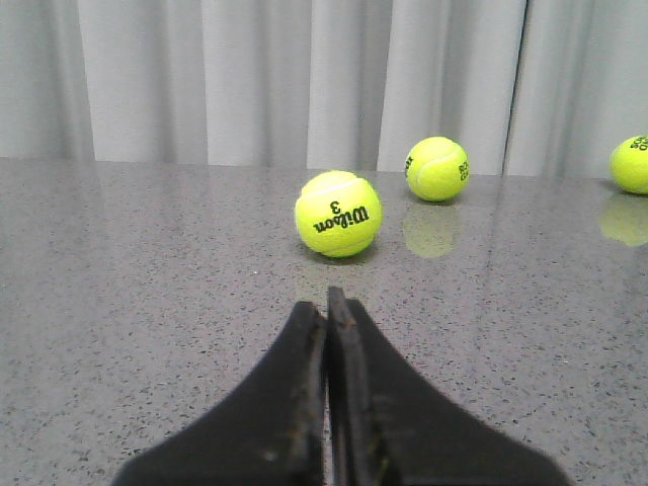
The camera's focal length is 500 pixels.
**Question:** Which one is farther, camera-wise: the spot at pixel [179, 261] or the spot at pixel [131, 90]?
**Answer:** the spot at pixel [131, 90]

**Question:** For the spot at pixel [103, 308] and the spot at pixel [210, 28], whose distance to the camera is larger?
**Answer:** the spot at pixel [210, 28]

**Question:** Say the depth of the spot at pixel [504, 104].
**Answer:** about 61.0 cm

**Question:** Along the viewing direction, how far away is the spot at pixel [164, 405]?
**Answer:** about 23.1 cm

